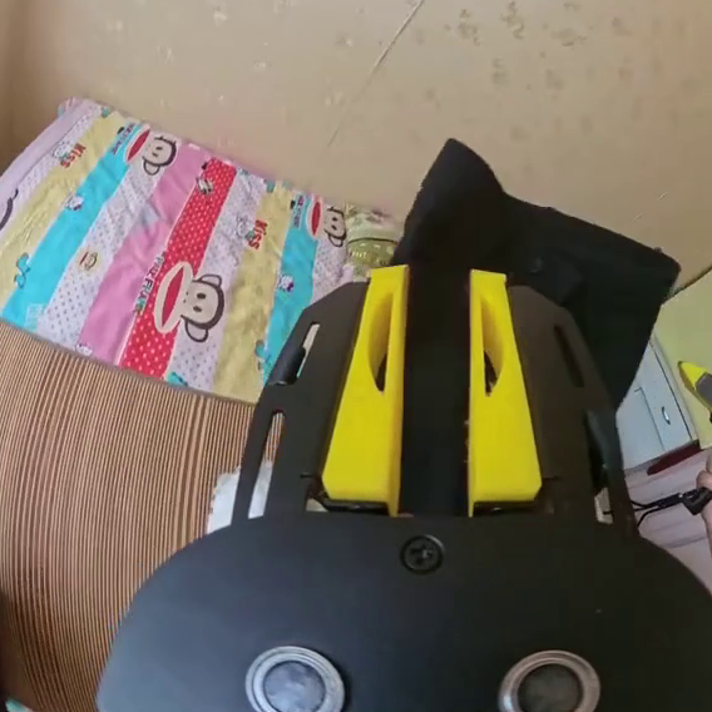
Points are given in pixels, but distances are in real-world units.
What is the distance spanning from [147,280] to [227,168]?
503 millimetres

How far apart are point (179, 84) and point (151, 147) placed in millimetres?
218

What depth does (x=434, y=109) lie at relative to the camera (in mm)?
889

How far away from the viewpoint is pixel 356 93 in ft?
2.834

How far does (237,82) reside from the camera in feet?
2.763

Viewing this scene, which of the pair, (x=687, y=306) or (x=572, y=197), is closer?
(x=572, y=197)

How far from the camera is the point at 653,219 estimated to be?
1176 millimetres

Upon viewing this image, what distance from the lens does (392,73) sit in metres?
0.800

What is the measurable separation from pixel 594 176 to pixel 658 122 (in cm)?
34.9

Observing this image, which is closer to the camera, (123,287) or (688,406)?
(123,287)

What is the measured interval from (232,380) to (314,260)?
46.7cm

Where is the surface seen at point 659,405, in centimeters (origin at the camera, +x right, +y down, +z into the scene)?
(177.3, 40.4, 160.9)

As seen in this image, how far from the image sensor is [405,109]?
899mm

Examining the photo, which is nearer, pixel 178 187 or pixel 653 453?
pixel 178 187

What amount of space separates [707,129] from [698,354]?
1.409 m

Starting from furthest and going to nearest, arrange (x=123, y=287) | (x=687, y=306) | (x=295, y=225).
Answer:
(x=687, y=306)
(x=295, y=225)
(x=123, y=287)

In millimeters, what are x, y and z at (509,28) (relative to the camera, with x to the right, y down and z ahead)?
(387, -908, 630)

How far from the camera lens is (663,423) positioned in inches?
61.57

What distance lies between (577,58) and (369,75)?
666mm

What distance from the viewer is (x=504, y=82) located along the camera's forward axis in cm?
77.8

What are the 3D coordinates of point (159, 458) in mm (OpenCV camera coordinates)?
(-404, 219, 678)

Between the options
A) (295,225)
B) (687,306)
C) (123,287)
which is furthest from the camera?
(687,306)

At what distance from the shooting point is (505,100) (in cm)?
83.1
